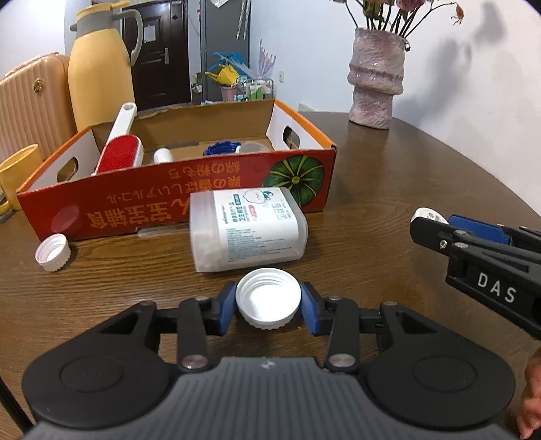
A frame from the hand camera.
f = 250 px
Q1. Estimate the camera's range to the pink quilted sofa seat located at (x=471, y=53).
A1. I can't tell, because I don't see any pink quilted sofa seat.

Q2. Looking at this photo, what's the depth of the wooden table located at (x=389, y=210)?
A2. Somewhere near 266 mm.

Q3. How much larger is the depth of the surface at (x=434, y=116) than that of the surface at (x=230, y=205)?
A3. 356 mm more distance.

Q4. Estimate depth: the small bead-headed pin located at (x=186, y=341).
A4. I can't tell, because I don't see any small bead-headed pin.

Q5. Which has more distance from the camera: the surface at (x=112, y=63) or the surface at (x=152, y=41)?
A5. I think the surface at (x=152, y=41).

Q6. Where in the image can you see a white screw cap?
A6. (x=268, y=298)

